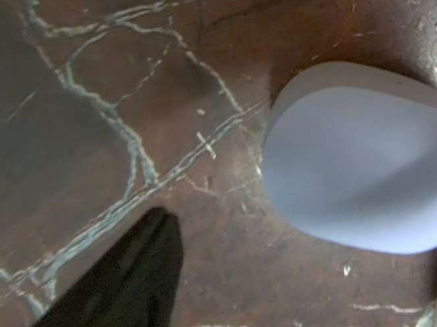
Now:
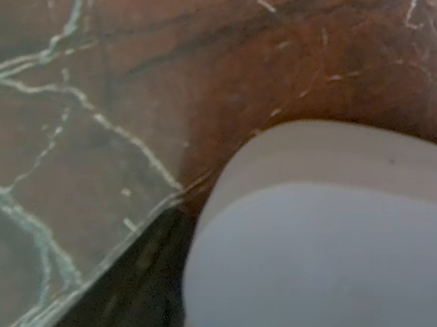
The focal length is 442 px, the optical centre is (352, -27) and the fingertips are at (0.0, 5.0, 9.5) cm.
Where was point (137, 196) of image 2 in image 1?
[208, 116]
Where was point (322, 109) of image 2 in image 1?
[347, 56]
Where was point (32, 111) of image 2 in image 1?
[142, 47]
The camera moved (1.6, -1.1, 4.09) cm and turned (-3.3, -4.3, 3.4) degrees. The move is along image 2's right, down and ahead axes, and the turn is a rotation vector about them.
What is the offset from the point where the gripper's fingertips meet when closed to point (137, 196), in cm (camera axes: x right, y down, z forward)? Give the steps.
In image 1: (208, 116)
Lens distortion: small
Corrected for the turn = (208, 116) rotated by (3.3, 4.3, -3.4) degrees = (254, 93)
Parallax in x = 254 - 137 = 117 px
Pixels from centre = 254 - 352 = -98 px
Depth = (focal length * move right - pixels from centre * move ahead) / parallax = (442 * 1.6 - (-98) * 4.09) / 117 = (707.2 - (-400.82)) / 117 = 1108.02 / 117 = 9.5 cm
Right of the camera ~ -4.6 cm
Down from the camera ~ 4.5 cm
Offset = (right, down, depth) - fingertips = (-4.6, 4.5, 9.5) - (0.0, 5.0, 9.5) = (-4.6, -0.5, 0.0) cm
Is that point where the fingertips would close? maybe
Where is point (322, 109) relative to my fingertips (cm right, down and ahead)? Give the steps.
In image 1: (347, 56)
Lens distortion: small
Corrected for the turn = (347, 56) rotated by (3.3, 4.3, -3.4) degrees = (384, 29)
Parallax in y = 29 - 109 = -80 px
Pixels from centre = 29 - (-27) = 56 px
Depth = (focal length * move down - pixels from centre * move ahead) / parallax = (442 * (-1.1) - 56 * 4.09) / (-80) = (-486.2 - 229.04) / (-80) = -715.24 / (-80) = 8.9 cm
Right of the camera ~ -0.6 cm
Down from the camera ~ 2.6 cm
Offset = (right, down, depth) - fingertips = (-0.6, 2.6, 8.9) - (0.0, 5.0, 9.5) = (-0.6, -2.4, -0.6) cm
Is that point where the fingertips would close? no
